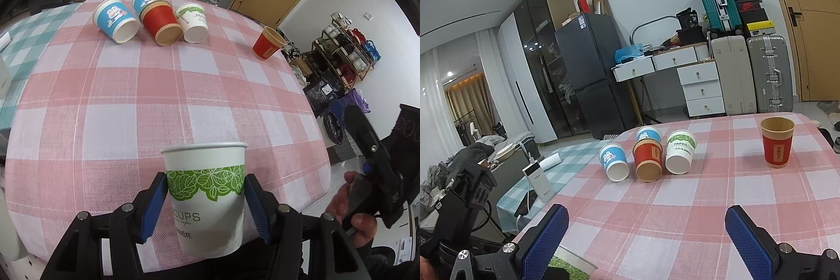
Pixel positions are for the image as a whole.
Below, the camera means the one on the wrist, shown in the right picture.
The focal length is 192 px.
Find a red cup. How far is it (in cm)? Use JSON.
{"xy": [647, 160], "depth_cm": 39.7}
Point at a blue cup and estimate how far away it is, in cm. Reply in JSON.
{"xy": [614, 162], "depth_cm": 43.7}
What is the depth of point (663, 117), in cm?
226.9
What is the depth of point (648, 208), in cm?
34.8
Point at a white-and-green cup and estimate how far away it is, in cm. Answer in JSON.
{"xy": [680, 151], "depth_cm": 39.0}
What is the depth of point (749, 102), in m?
1.454
